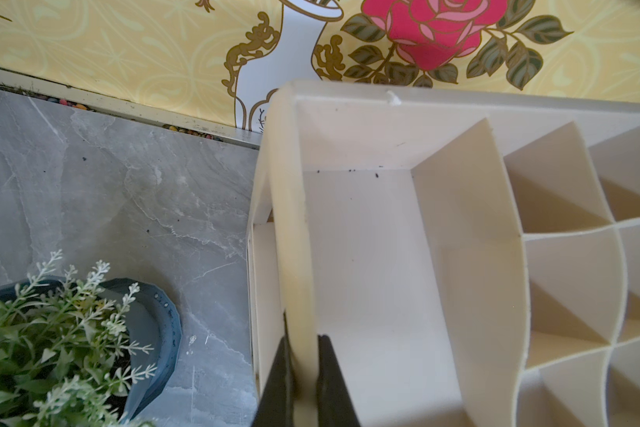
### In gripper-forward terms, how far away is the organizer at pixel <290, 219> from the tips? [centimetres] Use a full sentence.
The approach-axis offset between the TCP and the organizer at pixel <290, 219> is 1.5 cm.

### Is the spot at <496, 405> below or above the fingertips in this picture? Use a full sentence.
In the picture, the spot at <496, 405> is below the fingertips.

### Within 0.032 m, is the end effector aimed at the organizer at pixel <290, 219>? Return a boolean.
False

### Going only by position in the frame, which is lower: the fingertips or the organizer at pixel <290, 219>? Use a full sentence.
In the frame, the fingertips appear lower than the organizer at pixel <290, 219>.

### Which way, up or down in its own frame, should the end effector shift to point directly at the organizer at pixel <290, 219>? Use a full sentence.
In the gripper frame, the vertical direction toward the organizer at pixel <290, 219> is up.

